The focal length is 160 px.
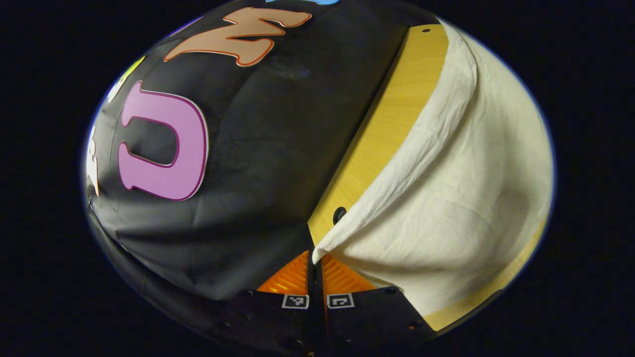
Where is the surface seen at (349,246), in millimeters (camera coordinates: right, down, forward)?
(27, 62, 120)

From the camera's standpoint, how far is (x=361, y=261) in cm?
11.8

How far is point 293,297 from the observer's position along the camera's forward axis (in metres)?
0.06

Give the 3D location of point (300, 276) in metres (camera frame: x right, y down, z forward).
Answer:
(-0.010, 0.070, 0.085)

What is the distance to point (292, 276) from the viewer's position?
0.278 feet

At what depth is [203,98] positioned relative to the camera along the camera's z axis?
234mm

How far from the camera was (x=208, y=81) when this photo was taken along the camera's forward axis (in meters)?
0.22

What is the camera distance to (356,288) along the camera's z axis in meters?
0.07

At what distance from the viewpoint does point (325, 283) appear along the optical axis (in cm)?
7.7

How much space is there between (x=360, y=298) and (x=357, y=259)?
6.6cm

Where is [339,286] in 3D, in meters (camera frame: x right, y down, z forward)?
(0.013, 0.070, 0.072)

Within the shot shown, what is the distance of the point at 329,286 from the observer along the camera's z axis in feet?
0.24

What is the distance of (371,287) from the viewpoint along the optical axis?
6.7 cm
